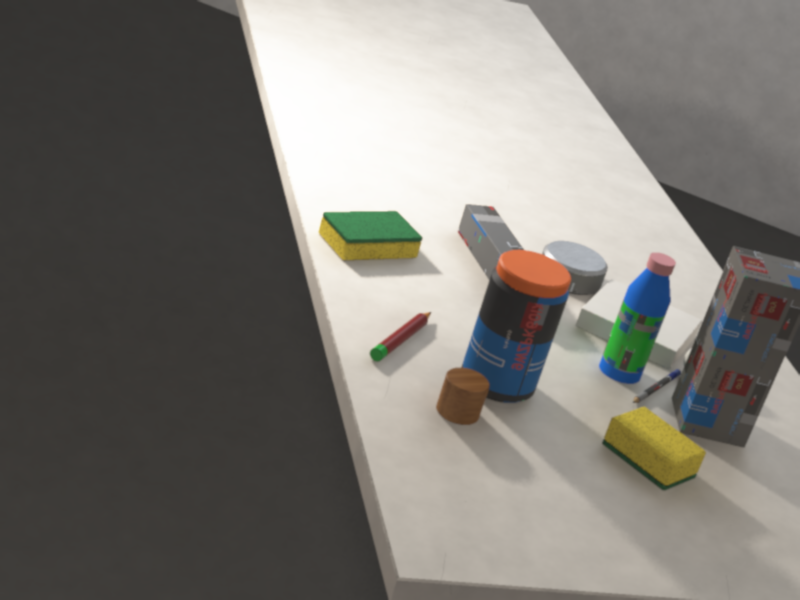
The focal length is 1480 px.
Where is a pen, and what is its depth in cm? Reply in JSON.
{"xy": [656, 386], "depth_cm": 168.5}
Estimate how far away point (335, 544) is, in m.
2.62
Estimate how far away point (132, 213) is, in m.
3.51
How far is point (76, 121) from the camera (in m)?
3.88
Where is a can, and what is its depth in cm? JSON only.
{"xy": [579, 265], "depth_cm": 184.9}
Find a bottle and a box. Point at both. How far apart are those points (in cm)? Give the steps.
Bottle: at (639, 321), depth ≈ 165.0 cm
Box: at (739, 347), depth ≈ 156.9 cm
Difference across the image ≈ 9.7 cm
Depth difference = 165.0 - 156.9 = 8.1 cm
Total distance = sqrt(difference across the image^2 + depth difference^2) = sqrt(9.7^2 + 8.1^2) = 12.6 cm
